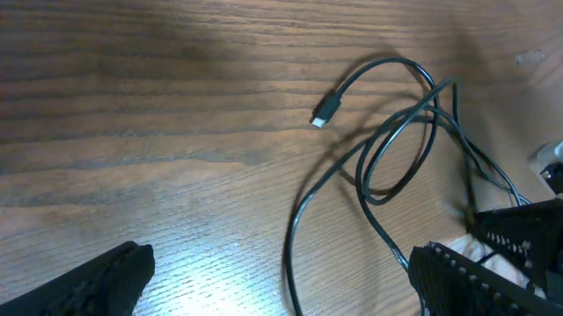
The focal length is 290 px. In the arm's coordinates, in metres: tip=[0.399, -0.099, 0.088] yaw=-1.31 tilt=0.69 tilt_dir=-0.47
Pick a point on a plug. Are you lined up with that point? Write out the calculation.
Plug: at (321, 118)
Spot straight below the gripper: (208, 216)
Error right in the image ≈ 0.081 m
Error up in the image ≈ 0.068 m
Image right, in the arm's axes = (cos(yaw), sin(yaw)) = (cos(-1.31), sin(-1.31)) = (0.258, -0.966)
Image up, in the arm's axes = (-sin(yaw), cos(yaw)) = (0.966, 0.258)
Move = error right × image right + error up × image up = 0.081 × (0.258, -0.966) + 0.068 × (0.966, 0.258) = (0.087, -0.061) m
New position = tip + move = (0.399, -0.099) + (0.087, -0.061) = (0.486, -0.160) m
Distance to move = √(0.087² + (-0.061)²) = 0.106 m
Lined up (within 0.02 m)? 0.106 ≥ 0.02, so no
